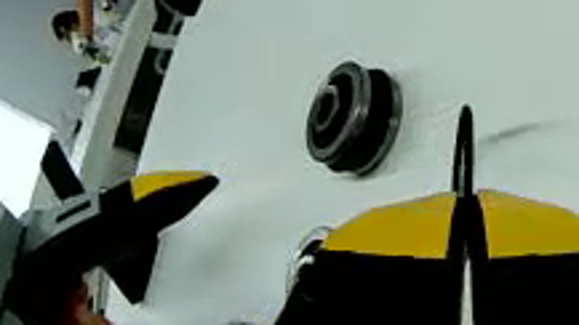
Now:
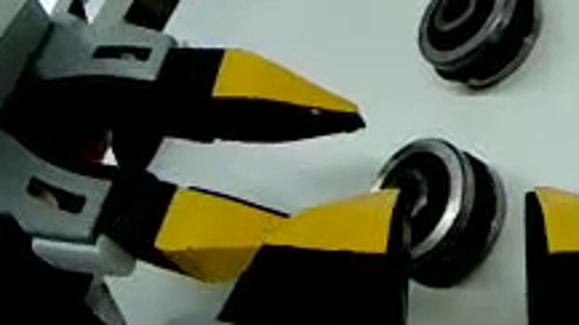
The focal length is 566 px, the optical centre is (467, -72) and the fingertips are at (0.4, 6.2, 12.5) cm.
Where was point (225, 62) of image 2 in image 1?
[134, 186]
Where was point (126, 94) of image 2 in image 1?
[86, 234]
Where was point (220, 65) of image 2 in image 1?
[131, 188]
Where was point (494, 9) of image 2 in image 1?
[354, 104]
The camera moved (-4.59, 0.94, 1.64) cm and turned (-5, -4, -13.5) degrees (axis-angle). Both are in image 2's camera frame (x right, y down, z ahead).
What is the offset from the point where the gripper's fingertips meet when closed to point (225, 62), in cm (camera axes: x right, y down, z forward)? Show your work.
Same point in image 1: (134, 186)
Lens distortion: too large to triangulate
Depth by eye ≈ 16.4 cm
Right of the camera ≈ -7.6 cm
Down from the camera ≈ 4.3 cm
Offset = (right, down, depth) − fingertips = (-7.6, 4.3, 16.4) − (0.4, 6.2, 12.5) = (-8.0, -1.9, 3.9) cm
If I closed now, would that point be between the fingertips? no
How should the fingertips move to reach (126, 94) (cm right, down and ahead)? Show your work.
Same point in image 1: (86, 234)
Lens distortion: too large to triangulate
Depth by eye ≈ 15.8 cm
Right of the camera ≈ -11.3 cm
Down from the camera ≈ 5.5 cm
Offset = (right, down, depth) − fingertips = (-11.3, 5.5, 15.8) − (0.4, 6.2, 12.5) = (-11.7, -0.7, 3.3) cm
If I closed now, would that point be between the fingertips? no
